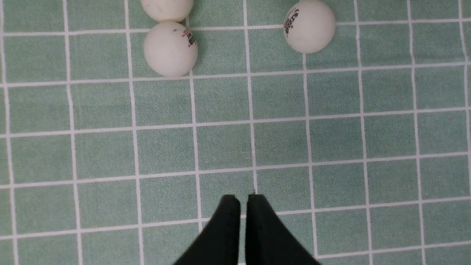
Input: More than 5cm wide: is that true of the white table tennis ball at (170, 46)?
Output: No
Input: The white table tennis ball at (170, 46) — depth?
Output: 23.5cm
